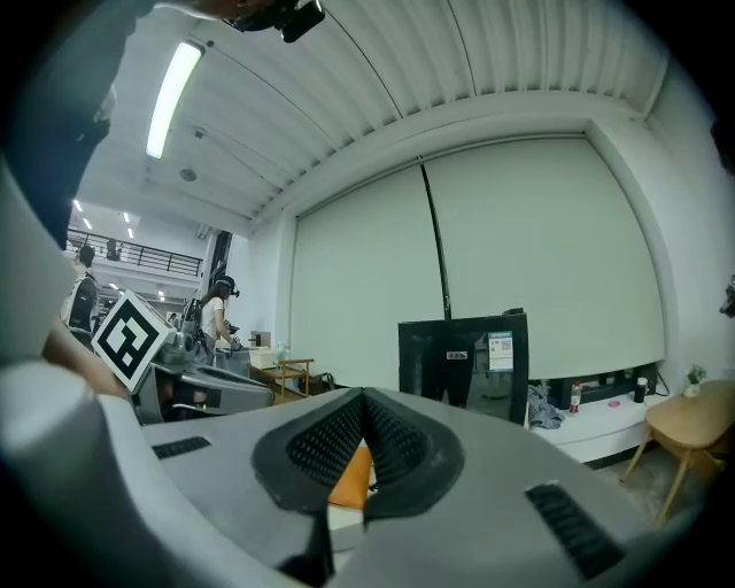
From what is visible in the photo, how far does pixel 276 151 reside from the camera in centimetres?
140.2

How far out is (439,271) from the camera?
1.189m

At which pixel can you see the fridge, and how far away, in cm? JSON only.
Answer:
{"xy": [466, 356], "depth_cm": 42.5}

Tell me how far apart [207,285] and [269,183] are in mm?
4912

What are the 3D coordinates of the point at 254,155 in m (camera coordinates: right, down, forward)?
(-1.230, -1.572, 1.377)

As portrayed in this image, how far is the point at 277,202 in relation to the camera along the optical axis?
200.7 cm

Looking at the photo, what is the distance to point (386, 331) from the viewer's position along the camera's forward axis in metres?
1.324

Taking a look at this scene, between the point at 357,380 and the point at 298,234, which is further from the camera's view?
the point at 298,234

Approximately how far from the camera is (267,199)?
2073 mm

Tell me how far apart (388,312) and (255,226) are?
2586mm

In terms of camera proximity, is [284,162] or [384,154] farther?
[284,162]

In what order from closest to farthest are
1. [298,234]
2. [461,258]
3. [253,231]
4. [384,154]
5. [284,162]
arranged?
[461,258] < [384,154] < [284,162] < [298,234] < [253,231]

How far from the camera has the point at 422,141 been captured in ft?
3.896

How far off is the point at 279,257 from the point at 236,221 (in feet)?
4.443

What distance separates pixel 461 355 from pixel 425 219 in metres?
1.185

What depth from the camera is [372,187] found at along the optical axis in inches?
62.85

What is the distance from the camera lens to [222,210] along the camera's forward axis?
203.0cm

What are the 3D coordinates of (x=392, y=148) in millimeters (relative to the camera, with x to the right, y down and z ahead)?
(232, -1373, 1284)
